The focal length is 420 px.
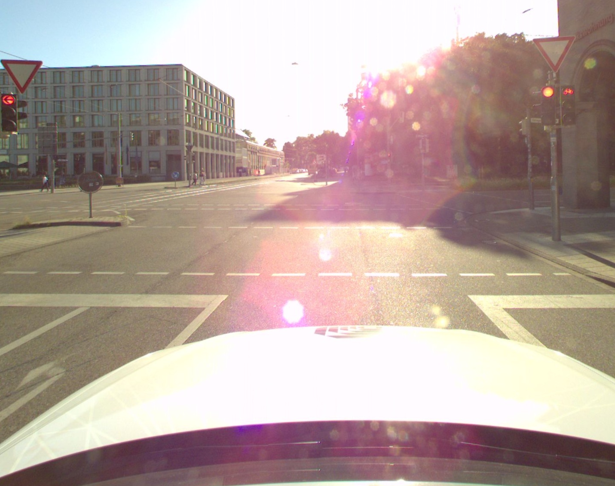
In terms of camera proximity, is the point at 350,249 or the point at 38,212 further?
the point at 38,212

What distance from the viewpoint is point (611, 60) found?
473 inches

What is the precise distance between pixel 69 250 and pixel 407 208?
11.4 metres

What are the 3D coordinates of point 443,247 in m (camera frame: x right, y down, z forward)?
(2.75, 0.09, 8.31)

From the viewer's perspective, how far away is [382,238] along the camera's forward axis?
9.49 meters

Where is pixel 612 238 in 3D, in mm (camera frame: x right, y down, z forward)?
(6053, -63, 7892)

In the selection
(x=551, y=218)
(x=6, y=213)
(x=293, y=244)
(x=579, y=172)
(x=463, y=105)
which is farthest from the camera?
(x=463, y=105)

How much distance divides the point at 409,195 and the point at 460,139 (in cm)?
2355

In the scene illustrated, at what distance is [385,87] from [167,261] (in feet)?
164

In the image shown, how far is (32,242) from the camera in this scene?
956 centimetres

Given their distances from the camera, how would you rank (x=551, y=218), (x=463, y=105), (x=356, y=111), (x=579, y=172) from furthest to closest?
(x=356, y=111), (x=463, y=105), (x=579, y=172), (x=551, y=218)

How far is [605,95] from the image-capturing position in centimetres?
1226

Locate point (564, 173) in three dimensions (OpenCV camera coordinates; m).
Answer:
(8.83, -2.32, 13.44)

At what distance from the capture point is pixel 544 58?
7.47 metres

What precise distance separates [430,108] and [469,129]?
5090 millimetres

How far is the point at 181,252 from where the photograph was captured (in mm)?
8401

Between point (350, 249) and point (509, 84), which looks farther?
point (509, 84)

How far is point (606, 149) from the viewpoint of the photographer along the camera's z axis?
1257cm

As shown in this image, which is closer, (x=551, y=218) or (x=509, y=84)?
(x=551, y=218)

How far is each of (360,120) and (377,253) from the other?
133 ft

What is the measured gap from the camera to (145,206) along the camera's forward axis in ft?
63.1

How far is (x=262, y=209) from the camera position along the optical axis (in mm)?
16771

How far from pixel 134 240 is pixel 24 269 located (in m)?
2.62
